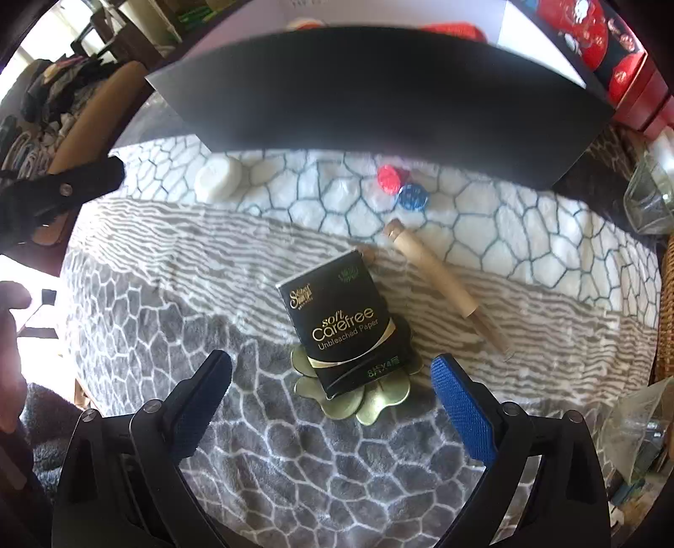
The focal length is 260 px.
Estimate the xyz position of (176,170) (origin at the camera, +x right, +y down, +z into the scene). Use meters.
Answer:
(-0.176, -0.123, 0.239)

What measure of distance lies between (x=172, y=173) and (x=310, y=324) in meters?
0.244

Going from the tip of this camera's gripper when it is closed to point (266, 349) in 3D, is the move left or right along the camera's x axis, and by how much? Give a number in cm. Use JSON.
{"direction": "left", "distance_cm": 4.8}

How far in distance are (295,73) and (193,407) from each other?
0.181 meters

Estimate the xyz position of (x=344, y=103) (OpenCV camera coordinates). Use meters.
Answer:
(0.009, -0.118, 0.145)

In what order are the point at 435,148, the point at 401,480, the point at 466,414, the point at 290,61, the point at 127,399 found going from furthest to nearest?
the point at 127,399
the point at 435,148
the point at 401,480
the point at 290,61
the point at 466,414

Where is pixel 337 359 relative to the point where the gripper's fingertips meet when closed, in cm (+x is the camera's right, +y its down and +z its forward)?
(0.2, 0.7, 0.9)

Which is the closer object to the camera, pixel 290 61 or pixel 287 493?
pixel 290 61

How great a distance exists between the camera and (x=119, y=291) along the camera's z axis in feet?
0.717

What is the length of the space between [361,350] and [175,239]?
0.653 feet

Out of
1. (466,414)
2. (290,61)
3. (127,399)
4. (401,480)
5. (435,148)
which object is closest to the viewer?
(466,414)

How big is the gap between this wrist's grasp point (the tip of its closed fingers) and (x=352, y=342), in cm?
1.4

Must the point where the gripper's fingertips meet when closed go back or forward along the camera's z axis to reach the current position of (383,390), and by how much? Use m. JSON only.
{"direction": "forward", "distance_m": 0.027}

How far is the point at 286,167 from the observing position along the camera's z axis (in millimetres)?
209

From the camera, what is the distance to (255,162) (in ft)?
0.711

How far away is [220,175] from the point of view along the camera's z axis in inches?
7.88

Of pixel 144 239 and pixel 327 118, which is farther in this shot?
pixel 144 239

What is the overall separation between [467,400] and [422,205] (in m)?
0.140

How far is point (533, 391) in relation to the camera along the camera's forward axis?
0.136 meters

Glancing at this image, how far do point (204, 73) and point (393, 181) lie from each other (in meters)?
0.161

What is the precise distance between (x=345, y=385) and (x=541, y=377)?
15.1 centimetres

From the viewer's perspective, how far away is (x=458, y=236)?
0.172m

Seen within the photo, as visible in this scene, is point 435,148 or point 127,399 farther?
point 127,399

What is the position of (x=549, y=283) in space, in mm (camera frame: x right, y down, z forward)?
(170, 3, 150)

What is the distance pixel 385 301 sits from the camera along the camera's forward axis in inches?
6.75

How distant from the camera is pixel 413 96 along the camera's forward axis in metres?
0.124

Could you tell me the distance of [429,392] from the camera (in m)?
0.153
